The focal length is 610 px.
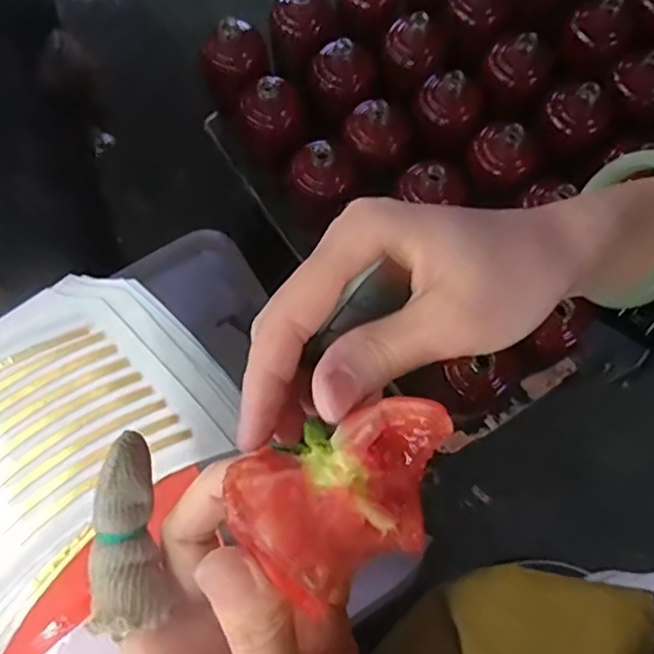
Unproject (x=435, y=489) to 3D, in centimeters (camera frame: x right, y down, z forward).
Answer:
(19.3, 28.8, 108.4)

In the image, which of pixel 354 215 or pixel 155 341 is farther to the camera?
pixel 155 341

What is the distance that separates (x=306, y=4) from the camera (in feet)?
2.44

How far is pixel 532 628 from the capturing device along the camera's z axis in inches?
18.43

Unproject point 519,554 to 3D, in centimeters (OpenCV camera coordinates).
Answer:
(33.5, 39.5, 106.2)

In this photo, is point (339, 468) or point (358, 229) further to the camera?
point (358, 229)

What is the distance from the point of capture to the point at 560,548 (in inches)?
41.62

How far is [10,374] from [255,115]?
445mm

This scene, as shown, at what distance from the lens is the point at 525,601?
1.574 ft

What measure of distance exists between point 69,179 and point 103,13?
0.39 m

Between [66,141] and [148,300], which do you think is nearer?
[148,300]

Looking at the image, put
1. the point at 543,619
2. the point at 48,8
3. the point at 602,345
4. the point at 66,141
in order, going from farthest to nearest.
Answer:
the point at 48,8
the point at 66,141
the point at 543,619
the point at 602,345

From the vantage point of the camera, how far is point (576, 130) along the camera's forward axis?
0.73m

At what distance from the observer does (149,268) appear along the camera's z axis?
3.007 feet

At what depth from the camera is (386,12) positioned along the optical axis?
31.34 inches

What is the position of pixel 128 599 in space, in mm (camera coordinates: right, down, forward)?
(-66, 90, 202)

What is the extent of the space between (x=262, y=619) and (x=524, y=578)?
14.86 inches

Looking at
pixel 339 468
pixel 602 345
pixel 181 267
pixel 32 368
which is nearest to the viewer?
pixel 339 468

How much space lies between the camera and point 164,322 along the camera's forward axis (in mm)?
415

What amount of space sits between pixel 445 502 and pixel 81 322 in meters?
0.83

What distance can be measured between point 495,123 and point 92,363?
21.26 inches

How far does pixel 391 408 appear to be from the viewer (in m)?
0.19

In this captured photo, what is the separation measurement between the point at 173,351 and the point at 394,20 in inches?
23.82
